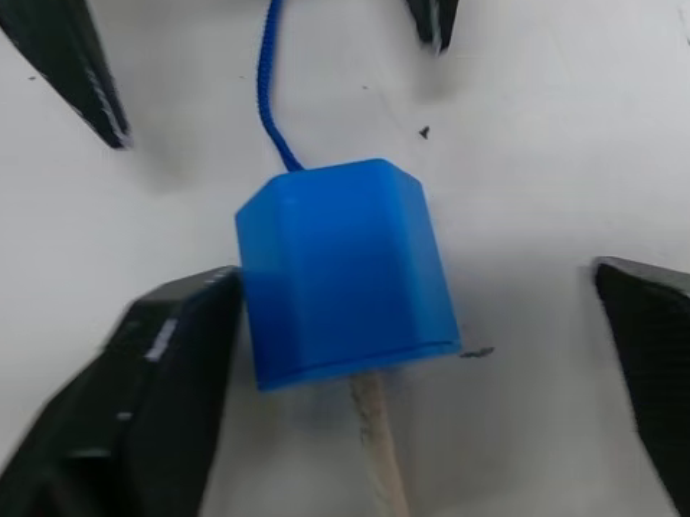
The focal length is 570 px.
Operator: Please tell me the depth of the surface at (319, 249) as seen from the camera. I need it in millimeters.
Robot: 83 mm
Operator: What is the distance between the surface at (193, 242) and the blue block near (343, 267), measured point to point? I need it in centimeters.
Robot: 3.6 cm
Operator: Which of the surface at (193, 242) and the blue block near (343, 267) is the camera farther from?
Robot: the surface at (193, 242)
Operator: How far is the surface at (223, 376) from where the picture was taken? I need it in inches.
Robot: 3.5 in
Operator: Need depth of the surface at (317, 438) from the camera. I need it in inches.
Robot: 3.8 in
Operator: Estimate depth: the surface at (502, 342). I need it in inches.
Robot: 4.0 in
